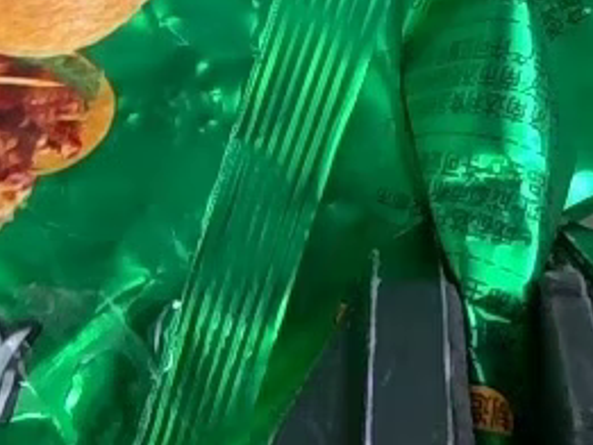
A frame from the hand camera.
Question: In three-dimensional space, how far apart are the spot at (x=282, y=316) and the spot at (x=460, y=119)?
Answer: 1.1 in.

Question: What is the depth value of the spot at (x=62, y=234)?
1) 0.9 in
2) 4.1 in
3) 1.9 in
4) 8.7 in
Answer: 2)

Question: What's the camera's distance to the spot at (x=237, y=123)?
1) 3.9 in
2) 2.7 in
Answer: 1)

Question: Depth to the spot at (x=223, y=89), please.
1) 2.7 in
2) 3.9 in
3) 8.4 in
4) 5.7 in
Answer: 2)

Question: how about the spot at (x=282, y=316), is it farther than 2 in from the camera
1) No
2) Yes
Answer: 2)

